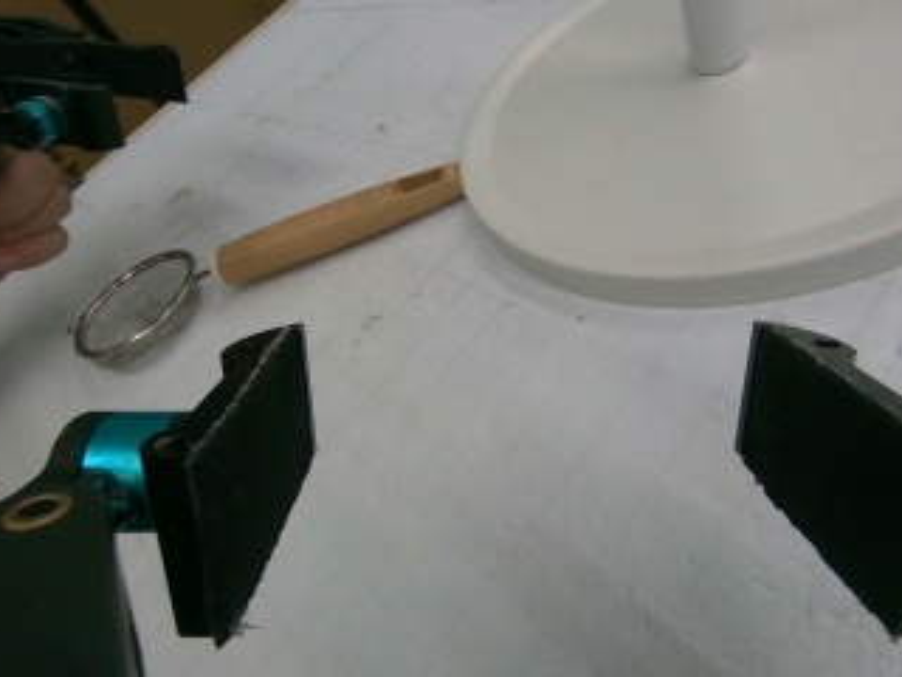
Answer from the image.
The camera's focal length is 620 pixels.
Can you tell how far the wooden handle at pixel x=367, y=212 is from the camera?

approximately 0.257 m

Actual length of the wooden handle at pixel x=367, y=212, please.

approximately 0.116 m

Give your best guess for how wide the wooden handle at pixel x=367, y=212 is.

approximately 0.020 m

